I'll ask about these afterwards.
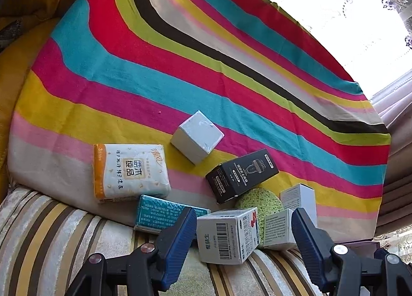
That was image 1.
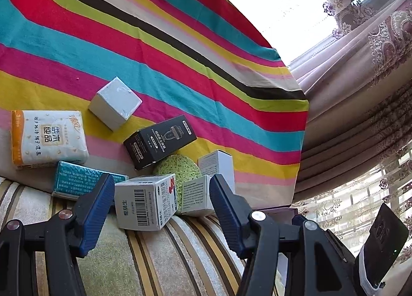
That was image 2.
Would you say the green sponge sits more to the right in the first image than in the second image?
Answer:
yes
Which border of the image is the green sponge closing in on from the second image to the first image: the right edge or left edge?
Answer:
right edge
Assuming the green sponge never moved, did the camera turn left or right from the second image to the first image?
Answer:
left
